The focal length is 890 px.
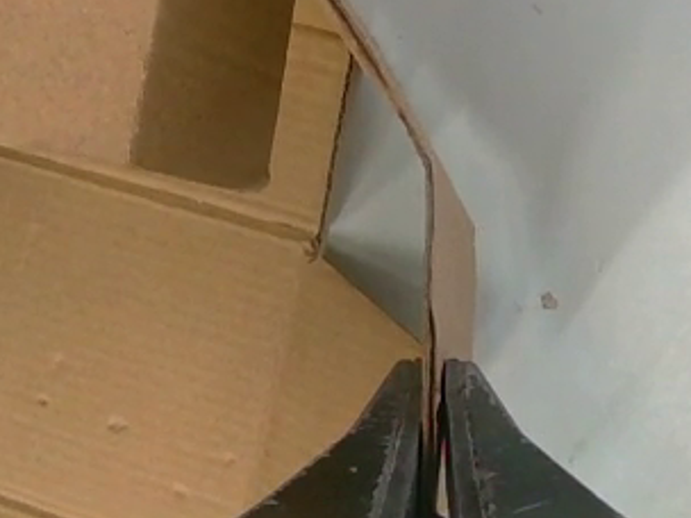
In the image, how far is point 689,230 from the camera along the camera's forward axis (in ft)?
0.63

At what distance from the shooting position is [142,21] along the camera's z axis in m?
0.12

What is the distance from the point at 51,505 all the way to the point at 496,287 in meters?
0.12

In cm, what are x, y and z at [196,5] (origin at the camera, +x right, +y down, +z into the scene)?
(-2.0, -3.5, 12.6)

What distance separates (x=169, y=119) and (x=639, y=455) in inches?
5.26

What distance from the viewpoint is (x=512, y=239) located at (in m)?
0.20

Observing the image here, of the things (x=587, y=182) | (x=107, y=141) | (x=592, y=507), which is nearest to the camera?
(x=592, y=507)

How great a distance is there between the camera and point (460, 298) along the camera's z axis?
19.4 centimetres

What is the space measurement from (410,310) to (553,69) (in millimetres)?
64

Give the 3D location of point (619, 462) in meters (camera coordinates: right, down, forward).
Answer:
(0.064, 0.047, 0.200)

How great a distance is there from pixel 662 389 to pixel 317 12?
0.12 metres

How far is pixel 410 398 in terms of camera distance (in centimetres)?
12.3

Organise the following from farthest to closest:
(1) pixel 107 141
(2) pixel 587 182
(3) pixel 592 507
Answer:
(2) pixel 587 182 > (1) pixel 107 141 > (3) pixel 592 507

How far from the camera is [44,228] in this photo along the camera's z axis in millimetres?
222

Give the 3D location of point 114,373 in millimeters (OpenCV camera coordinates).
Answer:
(-55, 28, 219)

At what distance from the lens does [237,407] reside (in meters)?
0.21

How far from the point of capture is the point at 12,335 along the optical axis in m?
0.23

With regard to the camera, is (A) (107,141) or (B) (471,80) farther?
(B) (471,80)

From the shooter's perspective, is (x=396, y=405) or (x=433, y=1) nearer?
(x=396, y=405)

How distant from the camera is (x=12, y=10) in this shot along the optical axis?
0.12 meters

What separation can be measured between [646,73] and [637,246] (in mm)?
38

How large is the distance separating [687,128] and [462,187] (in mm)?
52
